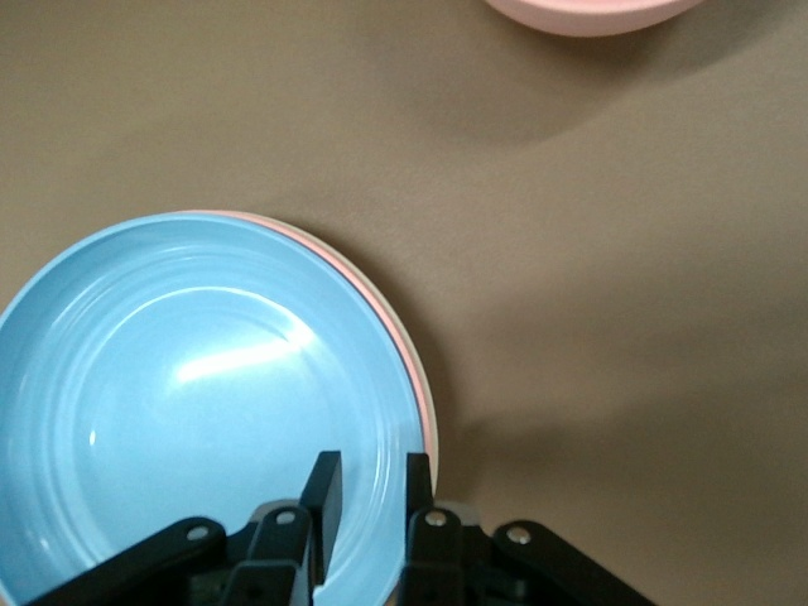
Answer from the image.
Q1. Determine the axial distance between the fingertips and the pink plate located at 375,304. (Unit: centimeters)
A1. Estimated 2.8 cm.

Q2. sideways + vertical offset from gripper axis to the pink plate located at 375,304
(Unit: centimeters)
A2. The gripper should go 0.1 cm to the left and 5.7 cm up.

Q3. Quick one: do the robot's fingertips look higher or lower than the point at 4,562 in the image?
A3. The robot's fingertips are higher in the image.

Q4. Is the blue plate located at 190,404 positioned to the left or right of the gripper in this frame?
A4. The answer is left.

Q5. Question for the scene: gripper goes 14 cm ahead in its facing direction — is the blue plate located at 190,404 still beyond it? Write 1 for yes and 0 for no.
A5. 0

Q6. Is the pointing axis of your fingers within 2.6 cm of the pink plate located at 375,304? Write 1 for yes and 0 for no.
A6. 0

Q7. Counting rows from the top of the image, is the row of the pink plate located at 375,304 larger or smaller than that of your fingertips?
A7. The row number is smaller for the pink plate located at 375,304.

